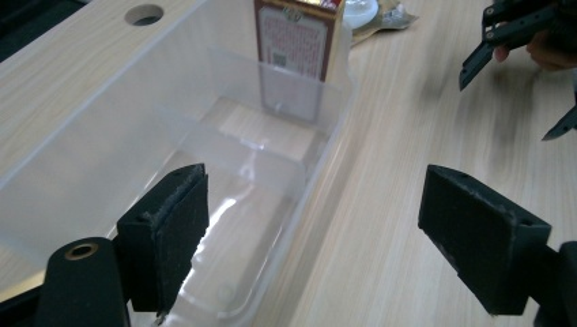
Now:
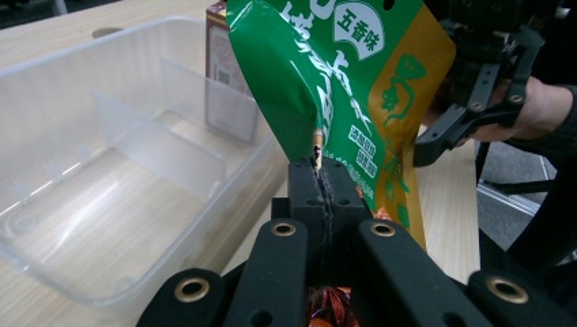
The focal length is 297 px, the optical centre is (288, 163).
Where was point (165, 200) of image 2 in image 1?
[242, 200]
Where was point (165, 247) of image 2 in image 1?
[254, 249]
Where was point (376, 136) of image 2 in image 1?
moved
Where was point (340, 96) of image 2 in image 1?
moved
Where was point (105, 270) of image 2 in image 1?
[206, 279]
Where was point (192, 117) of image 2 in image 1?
[247, 101]
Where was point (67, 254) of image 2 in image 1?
hidden
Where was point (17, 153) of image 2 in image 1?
[103, 181]
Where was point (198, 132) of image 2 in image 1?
[256, 117]
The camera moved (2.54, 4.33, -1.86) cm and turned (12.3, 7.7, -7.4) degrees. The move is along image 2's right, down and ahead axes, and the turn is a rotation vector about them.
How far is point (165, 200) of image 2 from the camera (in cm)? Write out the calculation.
Match in image 1: (242, 200)
Lens distortion: small
Corrected for the turn = (242, 200) rotated by (-12.3, -7.7, 7.4) degrees = (187, 260)
Shift in y = 260 - 200 = 60 px
Pixels from centre = 260 - 163 = 97 px
Depth = (focal length × move down - pixels from centre × move ahead) / shift = (297 × 4.33 - 97 × (-1.86)) / 60 = (1286.01 - (-180.42)) / 60 = 1466.43 / 60 = 24.4 cm
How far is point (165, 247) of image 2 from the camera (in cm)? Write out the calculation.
Match in image 1: (254, 249)
Lens distortion: small
Corrected for the turn = (254, 249) rotated by (-12.3, -7.7, 7.4) degrees = (191, 319)
Shift in y = 319 - 247 = 72 px
Pixels from centre = 319 - 163 = 156 px
Depth = (focal length × move down - pixels from centre × move ahead) / shift = (297 × 4.33 - 156 × (-1.86)) / 72 = (1286.01 - (-290.16)) / 72 = 1576.17 / 72 = 21.9 cm
